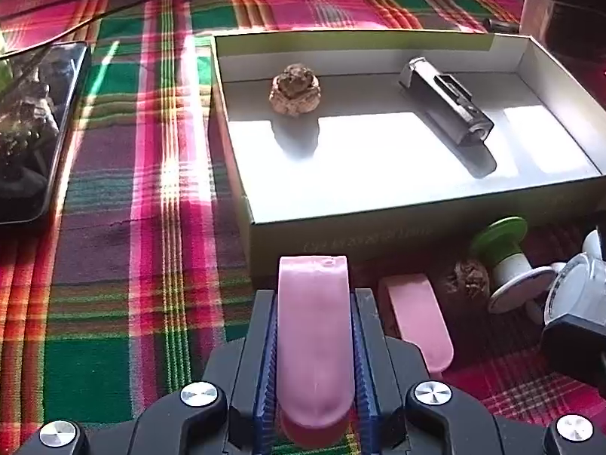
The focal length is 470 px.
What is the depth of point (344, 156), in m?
0.251
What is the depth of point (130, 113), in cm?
25.8
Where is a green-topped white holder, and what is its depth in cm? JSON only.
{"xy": [502, 250], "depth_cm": 19.0}
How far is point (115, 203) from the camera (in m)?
0.213
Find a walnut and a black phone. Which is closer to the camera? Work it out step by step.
Walnut: pixel (295, 90), depth ~ 25.1 cm
Black phone: pixel (12, 141), depth ~ 21.9 cm
Depths: 21.9 < 25.1
Closer to the camera: black phone
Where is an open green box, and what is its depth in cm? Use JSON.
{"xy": [434, 235], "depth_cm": 20.4}
